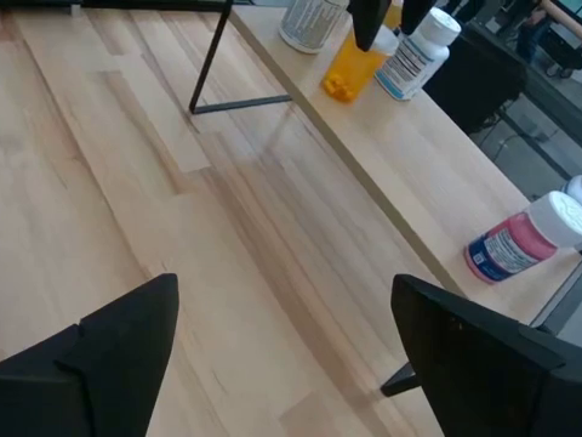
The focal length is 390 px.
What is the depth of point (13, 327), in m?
0.300
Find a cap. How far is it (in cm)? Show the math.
Pixel: (561, 220)
Opposite edges: (543, 196), (579, 243)
Apparent span = √((579 − 543)² + (243 − 196)²) = 59 px
Actual span ≈ 3.8 cm
Distance from the camera = focal length × actual span / apparent span = 390 × 3.8 / 59 = 25.1 cm
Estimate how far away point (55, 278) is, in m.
0.332
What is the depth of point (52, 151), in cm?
40.3
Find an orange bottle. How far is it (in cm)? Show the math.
Pixel: (357, 62)
Opposite edges: (341, 46), (374, 75)
Apparent span = √((374 − 341)² + (75 − 46)²) = 44 px
Actual span ≈ 4.0 cm
Distance from the camera = focal length × actual span / apparent span = 390 × 4.0 / 44 = 35.5 cm
